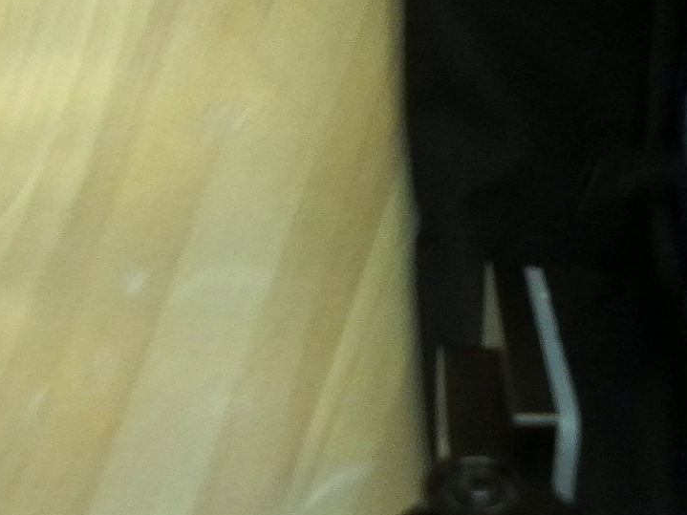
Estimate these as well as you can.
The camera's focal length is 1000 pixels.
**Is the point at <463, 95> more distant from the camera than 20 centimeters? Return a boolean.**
true

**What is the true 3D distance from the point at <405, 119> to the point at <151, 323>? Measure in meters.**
0.093 meters

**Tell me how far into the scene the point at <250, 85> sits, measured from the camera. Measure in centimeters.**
25.4 centimeters

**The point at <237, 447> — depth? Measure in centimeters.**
26.4 centimeters

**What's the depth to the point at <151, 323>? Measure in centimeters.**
24.4 centimeters

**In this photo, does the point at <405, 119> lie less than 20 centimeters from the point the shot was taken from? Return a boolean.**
false

